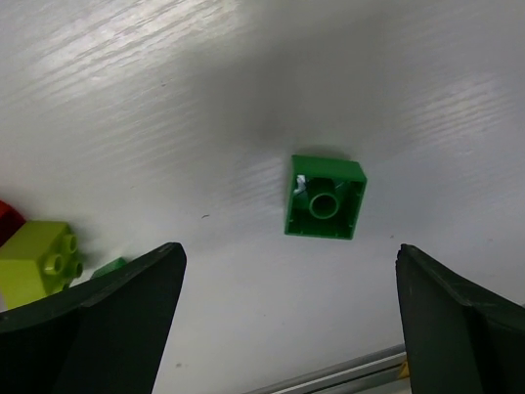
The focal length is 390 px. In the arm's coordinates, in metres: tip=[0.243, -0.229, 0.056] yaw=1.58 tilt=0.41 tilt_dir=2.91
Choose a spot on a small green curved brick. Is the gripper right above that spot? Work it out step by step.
Small green curved brick: at (37, 263)
Where the gripper would land: (276, 201)
Error right in the picture: about -0.104 m
Error up in the picture: about -0.011 m
Picture right, in the arm's axes = (cos(yaw), sin(yaw)) = (cos(1.58), sin(1.58)) = (-0.009, 1.000)
Picture up, in the arm's axes = (-sin(yaw), cos(yaw)) = (-1.000, -0.009)
Move = error right * picture right + error up * picture up = -0.104 * (-0.009, 1.000) + (-0.011) * (-1.000, -0.009) = (0.012, -0.104) m
New position = tip + move = (0.243, -0.229) + (0.012, -0.104) = (0.255, -0.333) m
Distance to move = sqrt(0.012^2 + (-0.104)^2) = 0.105 m
Lined up (within 0.02 m)? 0.105 >= 0.02, so no
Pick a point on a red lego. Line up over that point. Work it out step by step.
Red lego: at (2, 221)
Where the gripper would land: (276, 201)
Error right in the picture: about -0.127 m
Error up in the picture: about -0.002 m
Picture right, in the arm's axes = (cos(yaw), sin(yaw)) = (cos(1.58), sin(1.58)) = (-0.009, 1.000)
Picture up, in the arm's axes = (-sin(yaw), cos(yaw)) = (-1.000, -0.009)
Move = error right * picture right + error up * picture up = -0.127 * (-0.009, 1.000) + (-0.002) * (-1.000, -0.009) = (0.003, -0.127) m
New position = tip + move = (0.243, -0.229) + (0.003, -0.127) = (0.246, -0.356) m
Distance to move = sqrt(0.003^2 + (-0.127)^2) = 0.127 m
Lined up before the move (within 0.02 m)? 0.127 >= 0.02, so no
